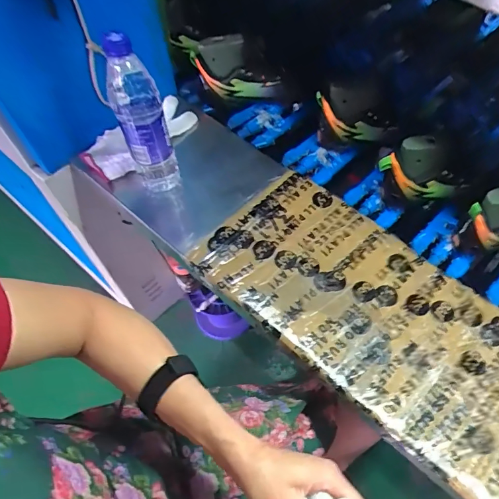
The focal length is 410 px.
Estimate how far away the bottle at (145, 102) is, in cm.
58.1
